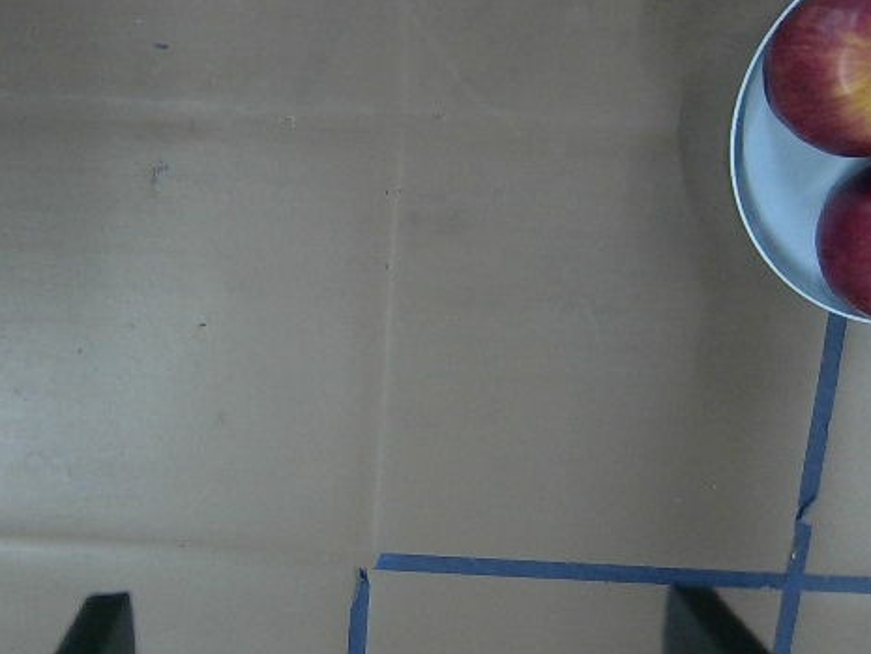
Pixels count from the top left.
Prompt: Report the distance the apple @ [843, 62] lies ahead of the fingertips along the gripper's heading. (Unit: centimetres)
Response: approx. 21.3cm

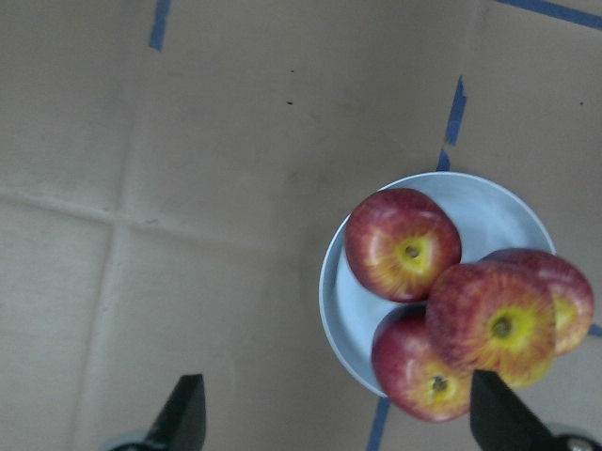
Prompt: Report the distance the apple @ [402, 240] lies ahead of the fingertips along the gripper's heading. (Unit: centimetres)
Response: approx. 11.6cm

